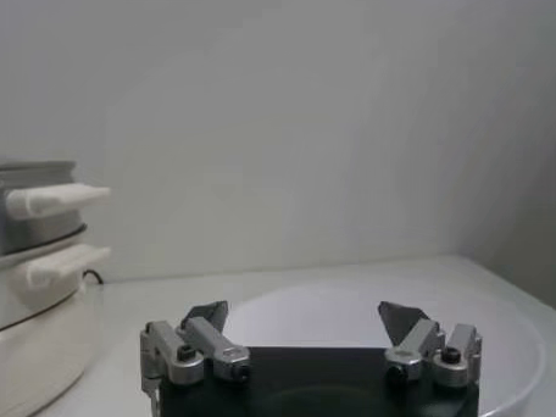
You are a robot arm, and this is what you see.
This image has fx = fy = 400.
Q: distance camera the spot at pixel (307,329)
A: That's 47.7 centimeters.
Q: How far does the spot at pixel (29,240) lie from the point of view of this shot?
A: Around 33.7 centimeters.
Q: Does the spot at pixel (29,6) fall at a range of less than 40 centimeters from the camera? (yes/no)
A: no
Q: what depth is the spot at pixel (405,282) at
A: Maybe 57.4 centimeters.
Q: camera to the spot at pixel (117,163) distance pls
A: 71.8 centimeters, roughly.
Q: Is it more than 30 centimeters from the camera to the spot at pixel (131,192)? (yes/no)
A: yes
